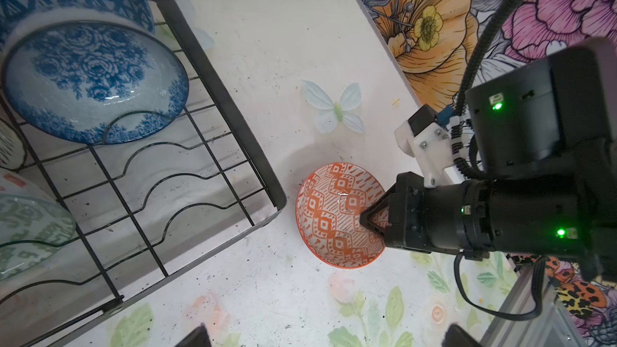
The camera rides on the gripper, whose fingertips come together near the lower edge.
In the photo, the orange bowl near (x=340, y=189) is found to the right of the gripper.
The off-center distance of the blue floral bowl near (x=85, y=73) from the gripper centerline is 21.8 cm left.
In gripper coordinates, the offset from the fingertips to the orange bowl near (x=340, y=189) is 1.9 cm right, 3.4 cm down and 22.2 cm forward.
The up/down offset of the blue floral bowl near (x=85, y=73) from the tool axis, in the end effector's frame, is 9.1 cm up.
